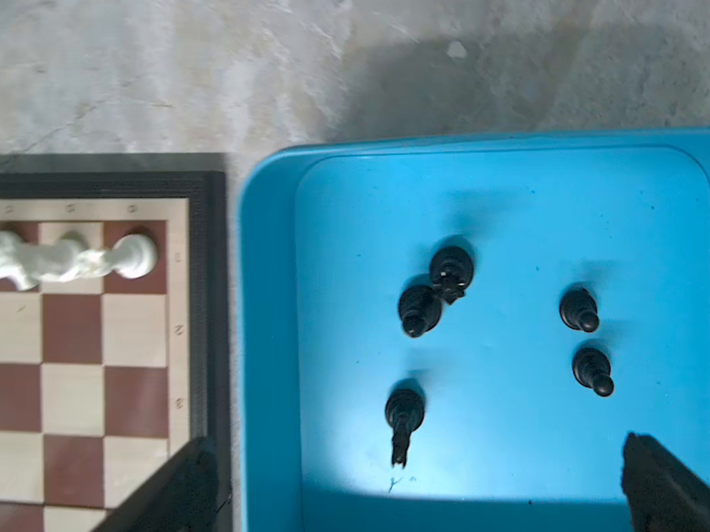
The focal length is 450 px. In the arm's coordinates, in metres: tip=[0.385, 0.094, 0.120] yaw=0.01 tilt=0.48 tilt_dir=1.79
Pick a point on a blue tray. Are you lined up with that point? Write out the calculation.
Blue tray: at (663, 218)
Going straight down, the gripper lands at: (436, 326)
Error right in the image ≈ 0.096 m
Error up in the image ≈ 0.045 m
Image right, in the arm's axes = (cos(yaw), sin(yaw)) = (cos(0.01), sin(0.01)) = (1.000, 0.010)
Image up, in the arm's axes = (-sin(yaw), cos(yaw)) = (-0.010, 1.000)
Move = error right · image right + error up · image up = 0.096 · (1.000, 0.010) + 0.045 · (-0.010, 1.000) = (0.096, 0.046) m
Target = tip + move = (0.385, 0.094) + (0.096, 0.046) = (0.481, 0.140) m
Length of the move = √(0.096² + 0.046²) = 0.106 m
Lined up (within 0.02 m)? 0.106 ≥ 0.02, so no
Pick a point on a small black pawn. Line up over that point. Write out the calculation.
Small black pawn: at (592, 368)
Going straight down, the gripper lands at: (436, 326)
Error right in the image ≈ 0.065 m
Error up in the image ≈ -0.013 m
Image right, in the arm's axes = (cos(yaw), sin(yaw)) = (cos(0.01), sin(0.01)) = (1.000, 0.010)
Image up, in the arm's axes = (-sin(yaw), cos(yaw)) = (-0.010, 1.000)
Move = error right · image right + error up · image up = 0.065 · (1.000, 0.010) + (-0.013) · (-0.010, 1.000) = (0.065, -0.012) m
Target = tip + move = (0.385, 0.094) + (0.065, -0.012) = (0.450, 0.082) m
Length of the move = √(0.065² + (-0.012)²) = 0.066 m
Lined up before the move (within 0.02 m)? 0.066 ≥ 0.02, so no
